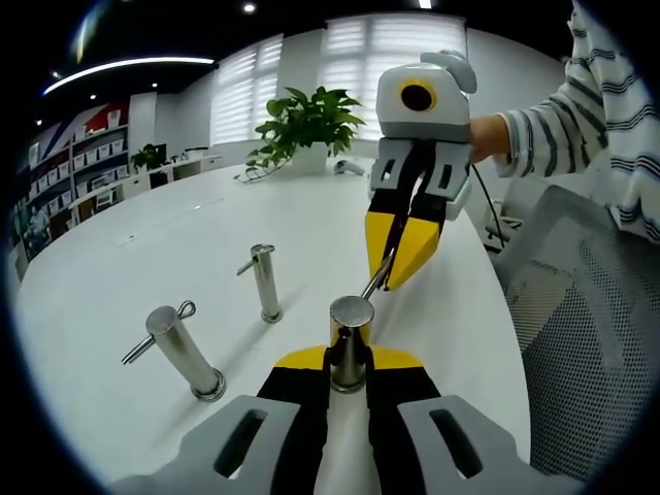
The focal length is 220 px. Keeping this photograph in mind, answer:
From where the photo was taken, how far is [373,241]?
0.138 meters

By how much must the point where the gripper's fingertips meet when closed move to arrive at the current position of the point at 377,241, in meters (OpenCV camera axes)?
(0.017, -0.065, 0.022)

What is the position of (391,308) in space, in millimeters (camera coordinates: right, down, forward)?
(42, 51, 189)

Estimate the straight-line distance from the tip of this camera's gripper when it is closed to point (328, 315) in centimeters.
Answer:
6.5

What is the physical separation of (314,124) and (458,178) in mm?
690

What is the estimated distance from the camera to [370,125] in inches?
82.98

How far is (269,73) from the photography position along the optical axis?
2.209 metres

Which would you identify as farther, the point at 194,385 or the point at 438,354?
the point at 438,354

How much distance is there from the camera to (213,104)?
2722 millimetres

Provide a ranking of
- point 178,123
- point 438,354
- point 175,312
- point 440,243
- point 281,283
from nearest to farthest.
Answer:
point 175,312 < point 438,354 < point 281,283 < point 440,243 < point 178,123

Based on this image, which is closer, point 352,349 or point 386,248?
point 352,349

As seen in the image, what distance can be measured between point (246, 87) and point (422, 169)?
12.099ft

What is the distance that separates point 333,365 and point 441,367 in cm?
8.5

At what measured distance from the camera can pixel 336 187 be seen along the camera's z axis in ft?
1.999

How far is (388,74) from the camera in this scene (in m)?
0.121

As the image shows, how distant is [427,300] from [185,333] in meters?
0.200

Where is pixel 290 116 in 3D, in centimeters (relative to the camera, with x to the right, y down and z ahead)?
(-19.7, -49.0, 66.3)

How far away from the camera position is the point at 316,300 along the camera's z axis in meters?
0.192

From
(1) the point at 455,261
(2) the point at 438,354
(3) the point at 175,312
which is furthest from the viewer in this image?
(1) the point at 455,261

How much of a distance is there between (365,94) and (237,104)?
6.930 feet

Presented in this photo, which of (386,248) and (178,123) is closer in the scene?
(386,248)

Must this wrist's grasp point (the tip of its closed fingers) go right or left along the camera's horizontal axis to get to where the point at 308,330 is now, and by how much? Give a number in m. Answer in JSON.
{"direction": "left", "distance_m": 0.032}

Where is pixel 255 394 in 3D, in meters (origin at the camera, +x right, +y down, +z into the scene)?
(-0.056, 0.088, 0.107)

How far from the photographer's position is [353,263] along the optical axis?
0.253 metres

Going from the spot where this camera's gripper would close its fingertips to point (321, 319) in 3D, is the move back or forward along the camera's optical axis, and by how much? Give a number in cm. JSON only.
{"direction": "forward", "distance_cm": 5.8}

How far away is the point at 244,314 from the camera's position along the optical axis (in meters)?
0.168

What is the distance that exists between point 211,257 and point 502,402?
0.329 metres
